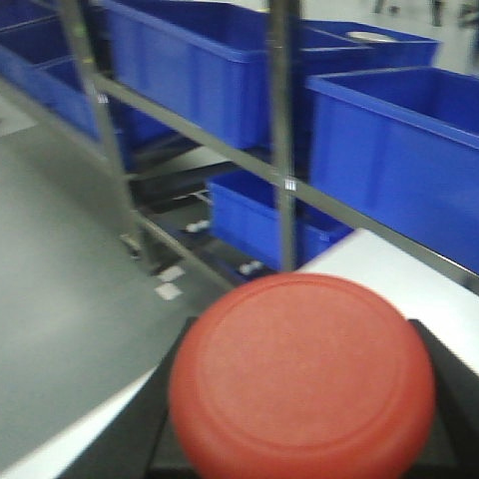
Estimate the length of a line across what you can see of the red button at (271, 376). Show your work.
Actual size ≈ 4.5 cm
Opposite edges: (172, 376), (432, 376)
Apparent size = 432 − 172 = 260 px
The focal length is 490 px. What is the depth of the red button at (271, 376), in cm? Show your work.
Distance from the camera = focal length × actual size ÷ apparent size = 490 × 4.5 ÷ 260 = 8.5 cm
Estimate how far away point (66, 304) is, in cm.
151.3
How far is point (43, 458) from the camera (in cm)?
38.9
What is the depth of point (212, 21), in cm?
125.3
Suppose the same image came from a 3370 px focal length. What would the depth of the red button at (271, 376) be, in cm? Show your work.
Distance from the camera = focal length × actual size ÷ apparent size = 3370 × 4.5 ÷ 260 = 58.3 cm
